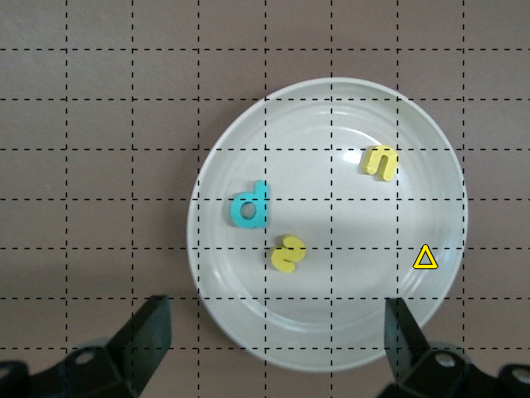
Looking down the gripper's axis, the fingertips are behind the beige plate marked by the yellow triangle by 113 mm.
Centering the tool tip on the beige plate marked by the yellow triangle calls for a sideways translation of 104 mm to the right.
